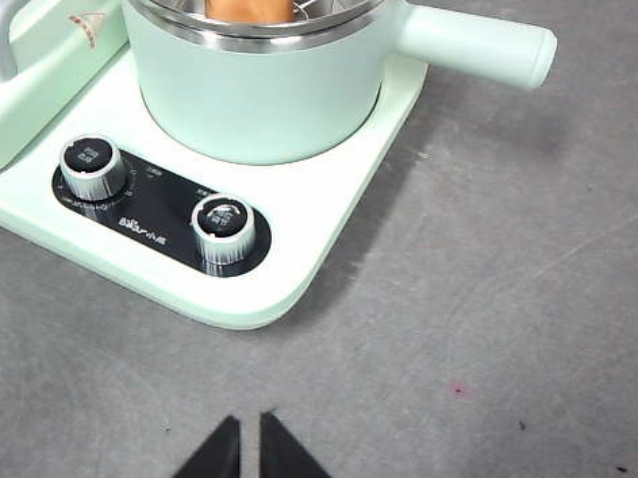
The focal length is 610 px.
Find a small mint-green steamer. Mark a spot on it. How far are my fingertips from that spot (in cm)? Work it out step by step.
Where the fingertips would meet: pixel (252, 435), depth ≈ 12.3 cm
Small mint-green steamer: pixel (241, 92), depth ≈ 31.2 cm
Ahead = object depth − fingertip depth = 31.2 − 12.3 = 18.9 cm
Right of the fingertips ≈ -0.4 cm
Down from the fingertips ≈ -13.1 cm
Total distance = √(ahead² + right² + down²) = √(18.9² + (-0.4)² + (-13.1)²) = 23.0 cm
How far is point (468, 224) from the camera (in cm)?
40.6
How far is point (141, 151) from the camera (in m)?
0.366
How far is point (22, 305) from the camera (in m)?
0.377
